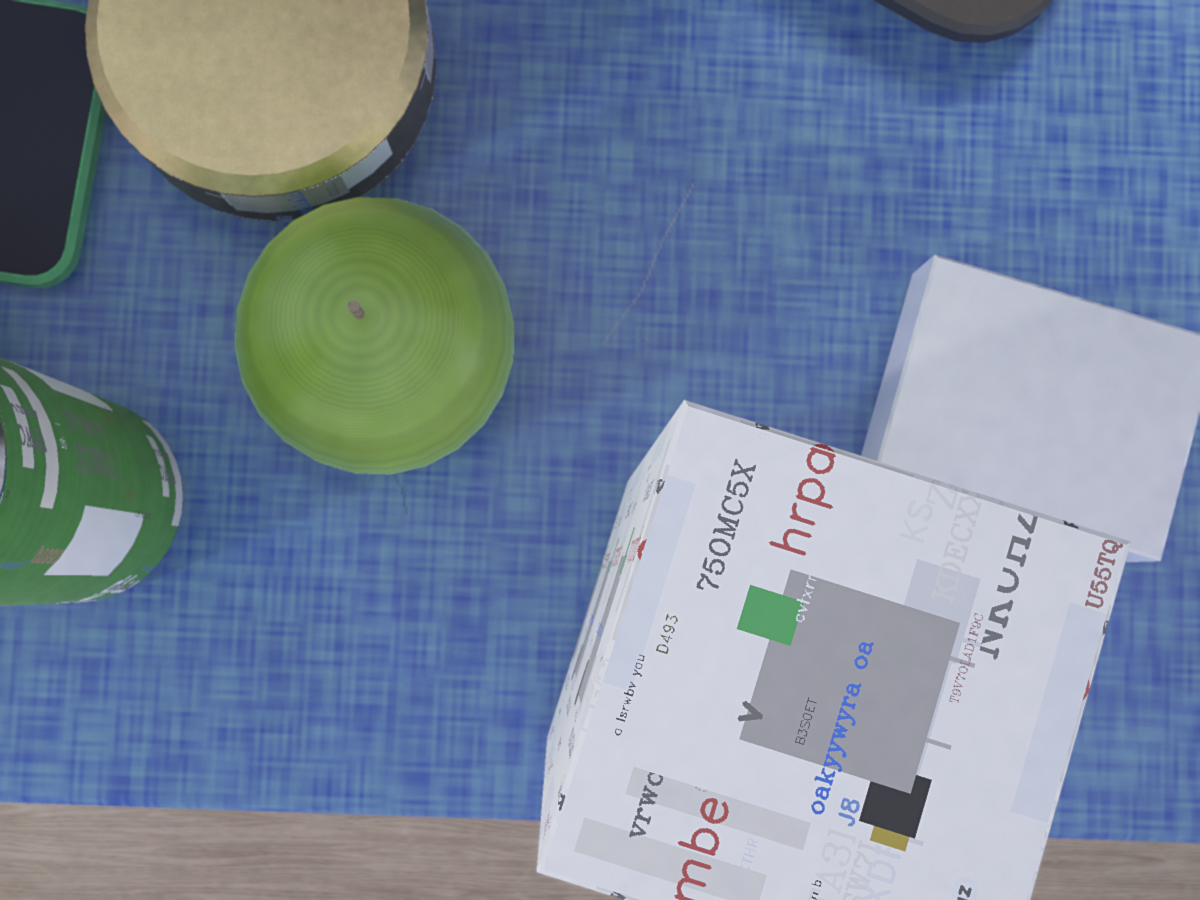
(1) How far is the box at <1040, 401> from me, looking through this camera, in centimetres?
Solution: 37.7 cm
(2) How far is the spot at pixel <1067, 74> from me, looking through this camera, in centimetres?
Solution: 41.1 cm
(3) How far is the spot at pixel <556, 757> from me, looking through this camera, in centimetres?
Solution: 27.7 cm
